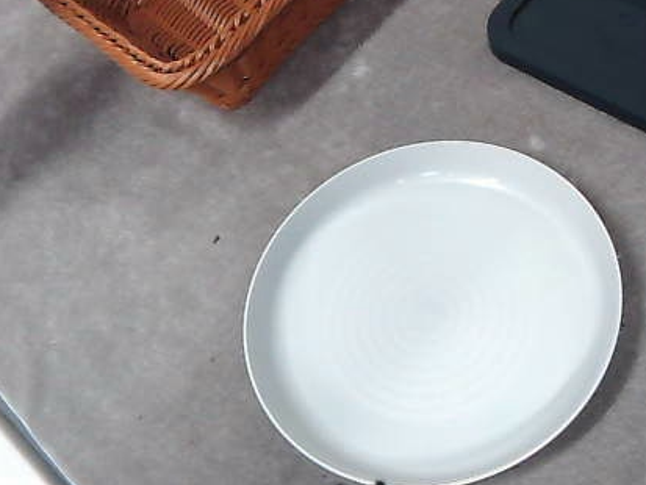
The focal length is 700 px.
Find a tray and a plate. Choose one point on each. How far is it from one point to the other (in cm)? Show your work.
Tray: at (626, 58), depth ≈ 37.9 cm
Plate: at (434, 313), depth ≈ 35.5 cm
Gap in the image plane ≈ 17.3 cm
Depth gap = 37.9 - 35.5 = 2.4 cm
Total distance = sqrt(gap in the image plane^2 + depth gap^2) = sqrt(17.3^2 + 2.4^2) = 17.5 cm
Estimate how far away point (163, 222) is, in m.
0.43
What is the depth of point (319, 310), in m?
0.37
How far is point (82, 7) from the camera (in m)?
0.44
